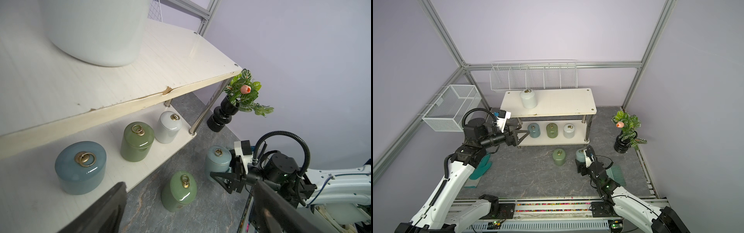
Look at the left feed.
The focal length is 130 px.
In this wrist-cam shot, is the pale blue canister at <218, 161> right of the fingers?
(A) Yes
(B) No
(A)
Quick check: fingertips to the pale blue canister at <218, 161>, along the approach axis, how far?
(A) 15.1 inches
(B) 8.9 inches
(B)
